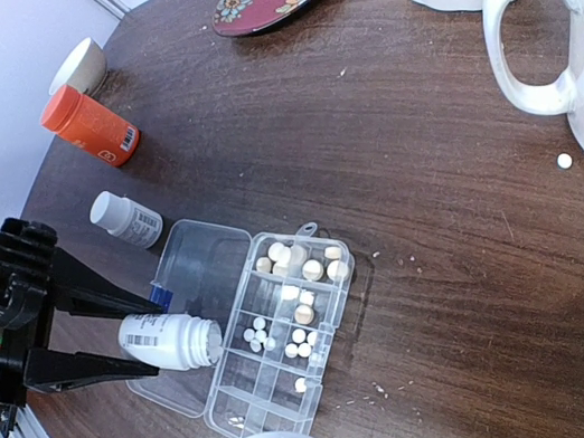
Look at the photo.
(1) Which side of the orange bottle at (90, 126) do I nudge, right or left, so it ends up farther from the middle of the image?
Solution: Right.
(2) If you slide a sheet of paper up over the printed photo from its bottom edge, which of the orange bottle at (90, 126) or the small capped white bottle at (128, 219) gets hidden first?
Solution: The small capped white bottle.
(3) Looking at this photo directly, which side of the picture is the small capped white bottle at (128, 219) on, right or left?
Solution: Left.
